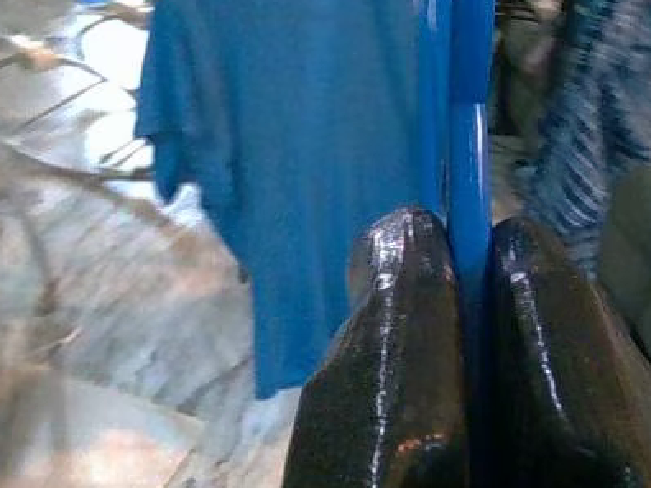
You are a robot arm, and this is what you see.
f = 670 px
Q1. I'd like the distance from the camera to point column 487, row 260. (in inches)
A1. About 3.2in

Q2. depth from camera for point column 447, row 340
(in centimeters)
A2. About 6.6cm

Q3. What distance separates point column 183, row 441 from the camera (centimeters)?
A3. About 104.7cm

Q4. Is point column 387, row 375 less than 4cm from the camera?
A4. No

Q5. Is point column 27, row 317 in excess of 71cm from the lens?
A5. Yes

